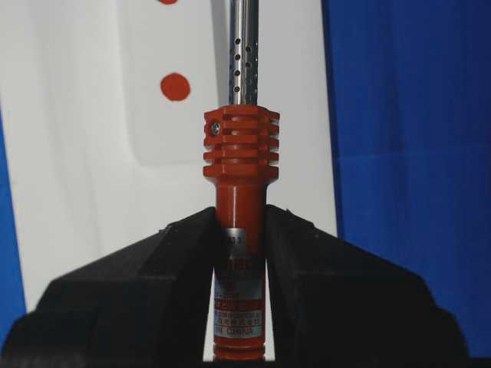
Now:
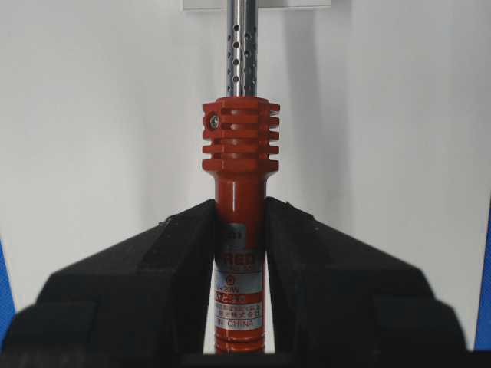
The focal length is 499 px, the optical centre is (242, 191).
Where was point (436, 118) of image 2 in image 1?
[303, 213]
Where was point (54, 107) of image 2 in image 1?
[67, 218]
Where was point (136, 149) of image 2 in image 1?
[117, 241]
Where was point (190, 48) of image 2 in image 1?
[150, 180]
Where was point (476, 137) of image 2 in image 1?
[330, 224]
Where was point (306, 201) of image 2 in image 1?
hidden
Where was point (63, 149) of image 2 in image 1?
[72, 243]
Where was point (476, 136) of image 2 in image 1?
[329, 223]
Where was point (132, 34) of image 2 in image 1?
[115, 173]
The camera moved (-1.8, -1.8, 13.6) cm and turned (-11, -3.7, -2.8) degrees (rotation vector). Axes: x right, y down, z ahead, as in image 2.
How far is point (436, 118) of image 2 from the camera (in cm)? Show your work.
Match in image 1: (303, 213)
Lens distortion: small
With the camera's turn undone = (303, 213) rotated by (11, 3.7, 2.8) degrees = (338, 120)
Shift in x = 338 - 436 = -98 px
Pixels from centre = 338 - 242 = 96 px
Depth = (focal length × move right - pixels from centre × move ahead) / shift = (499 × (-1.8) - 96 × 13.6) / (-98) = (-898.2 - 1305.6) / (-98) = -2203.8 / (-98) = 22.5 cm
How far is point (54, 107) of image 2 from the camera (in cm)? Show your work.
Match in image 1: (67, 218)
Lens distortion: small
With the camera's turn undone = (67, 218) rotated by (11, 3.7, 2.8) degrees = (102, 114)
Shift in x = 102 - 54 = 48 px
Pixels from centre = 102 - 242 = -140 px
Depth = (focal length × move right - pixels from centre × move ahead) / shift = (499 × (-1.8) - (-140) × 13.6) / 48 = (-898.2 - (-1904)) / 48 = 1005.8 / 48 = 21.0 cm
